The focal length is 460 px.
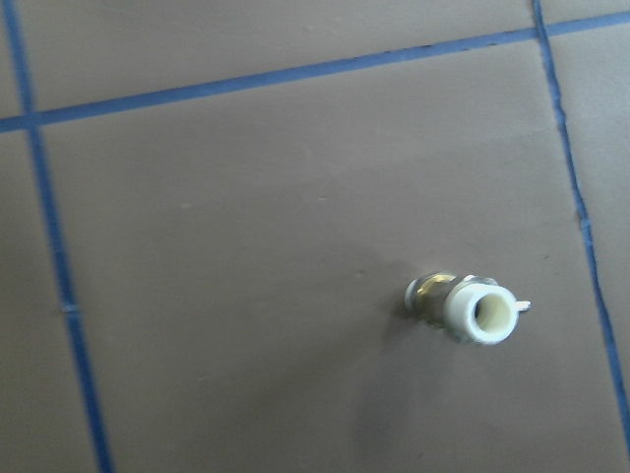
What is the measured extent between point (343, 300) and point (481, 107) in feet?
0.63

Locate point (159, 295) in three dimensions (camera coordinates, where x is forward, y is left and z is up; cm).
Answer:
(32.7, 11.1, -4.0)

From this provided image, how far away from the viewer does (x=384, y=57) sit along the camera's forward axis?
359 millimetres

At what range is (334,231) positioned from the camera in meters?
0.35

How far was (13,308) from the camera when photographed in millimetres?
312

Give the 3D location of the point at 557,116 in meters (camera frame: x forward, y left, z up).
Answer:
(0.380, -0.201, 0.102)

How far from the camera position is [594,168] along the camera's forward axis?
383 millimetres

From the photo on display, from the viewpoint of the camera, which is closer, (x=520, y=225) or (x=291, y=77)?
(x=291, y=77)

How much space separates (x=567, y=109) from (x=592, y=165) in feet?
0.17

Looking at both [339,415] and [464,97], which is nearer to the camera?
[339,415]

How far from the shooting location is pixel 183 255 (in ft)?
1.08

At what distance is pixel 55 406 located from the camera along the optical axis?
0.31 meters

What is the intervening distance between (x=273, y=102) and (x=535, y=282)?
0.827ft

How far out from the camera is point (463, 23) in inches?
14.58

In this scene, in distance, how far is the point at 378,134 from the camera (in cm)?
35.6

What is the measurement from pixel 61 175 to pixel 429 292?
0.27 meters

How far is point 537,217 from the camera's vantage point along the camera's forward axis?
374mm

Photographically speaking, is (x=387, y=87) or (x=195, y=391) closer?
(x=195, y=391)

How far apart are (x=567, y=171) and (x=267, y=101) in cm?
25.2

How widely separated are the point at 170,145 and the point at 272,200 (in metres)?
0.08

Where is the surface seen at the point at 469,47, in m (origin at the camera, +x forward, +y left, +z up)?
(0.370, -0.124, 0.155)
